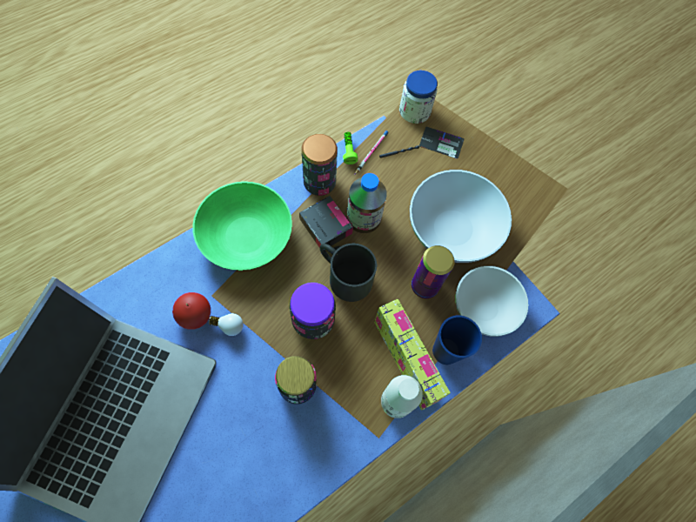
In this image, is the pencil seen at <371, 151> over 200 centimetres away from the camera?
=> no
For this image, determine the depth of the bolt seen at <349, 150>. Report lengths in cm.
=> 109.5 centimetres
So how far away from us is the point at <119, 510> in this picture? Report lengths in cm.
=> 84.0 centimetres
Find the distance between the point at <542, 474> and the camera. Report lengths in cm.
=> 83.2 centimetres
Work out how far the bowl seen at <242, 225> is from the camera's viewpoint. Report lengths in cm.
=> 104.1 centimetres
